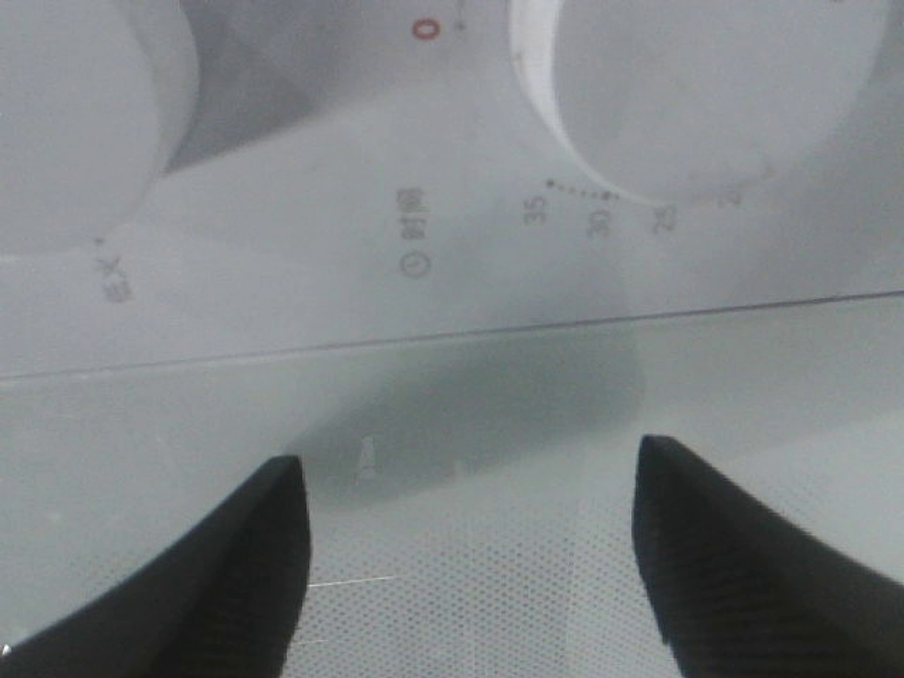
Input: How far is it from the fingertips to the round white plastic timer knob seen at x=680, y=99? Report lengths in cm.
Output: The round white plastic timer knob seen at x=680, y=99 is 7.5 cm away.
